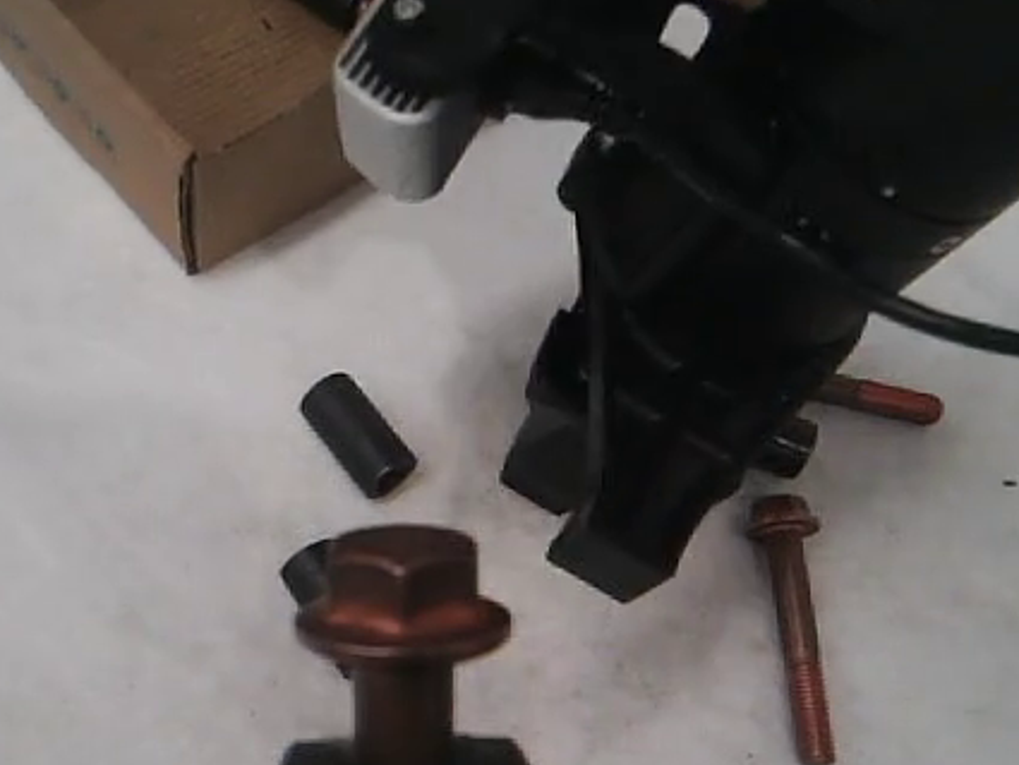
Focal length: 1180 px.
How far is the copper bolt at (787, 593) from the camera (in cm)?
33.0
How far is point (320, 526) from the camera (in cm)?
33.3
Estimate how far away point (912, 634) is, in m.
0.344
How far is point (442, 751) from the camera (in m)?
0.104
